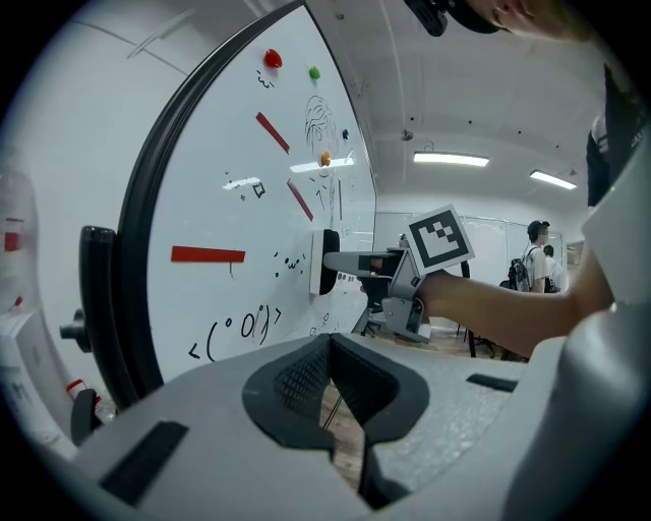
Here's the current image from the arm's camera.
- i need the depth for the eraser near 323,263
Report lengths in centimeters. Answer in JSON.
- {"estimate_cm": 23.2}
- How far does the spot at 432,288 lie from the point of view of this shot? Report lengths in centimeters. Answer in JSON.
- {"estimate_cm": 16.3}
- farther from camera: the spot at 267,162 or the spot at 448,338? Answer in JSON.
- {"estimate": "spot at 448,338"}
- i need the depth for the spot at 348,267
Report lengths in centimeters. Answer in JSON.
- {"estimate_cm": 20.3}
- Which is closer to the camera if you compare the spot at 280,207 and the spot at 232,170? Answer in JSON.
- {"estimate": "spot at 232,170"}
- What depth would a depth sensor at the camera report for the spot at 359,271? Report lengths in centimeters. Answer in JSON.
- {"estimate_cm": 19.4}
